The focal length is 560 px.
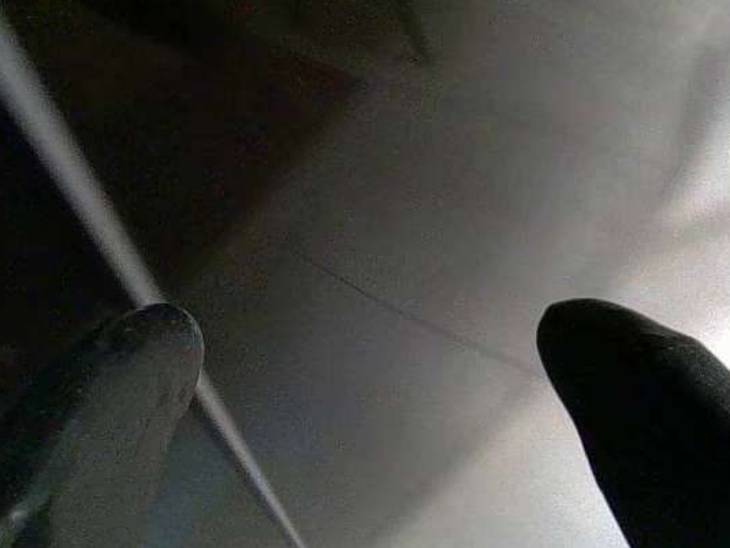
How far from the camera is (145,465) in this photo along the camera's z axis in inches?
2.82

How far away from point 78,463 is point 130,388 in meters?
0.014

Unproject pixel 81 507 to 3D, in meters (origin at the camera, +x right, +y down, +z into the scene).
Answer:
(-0.032, 0.027, 0.062)

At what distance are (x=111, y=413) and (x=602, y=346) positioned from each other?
0.234 ft

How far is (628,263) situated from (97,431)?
0.921m

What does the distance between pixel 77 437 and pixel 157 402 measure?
0.048 feet

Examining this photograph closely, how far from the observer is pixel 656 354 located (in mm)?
74

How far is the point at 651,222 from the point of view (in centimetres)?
87.8

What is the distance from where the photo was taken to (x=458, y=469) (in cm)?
76.1

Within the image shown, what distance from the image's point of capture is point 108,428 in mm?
69

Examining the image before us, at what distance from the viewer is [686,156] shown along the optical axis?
81.9cm

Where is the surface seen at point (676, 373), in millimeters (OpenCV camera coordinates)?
(39, 12, 70)

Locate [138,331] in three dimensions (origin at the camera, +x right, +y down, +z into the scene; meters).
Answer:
(-0.033, 0.008, 0.080)

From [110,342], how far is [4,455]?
18 mm

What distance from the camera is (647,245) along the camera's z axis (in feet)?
2.894

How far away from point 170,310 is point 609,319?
0.072m

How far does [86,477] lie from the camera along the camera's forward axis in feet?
0.209

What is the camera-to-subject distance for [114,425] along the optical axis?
0.231ft
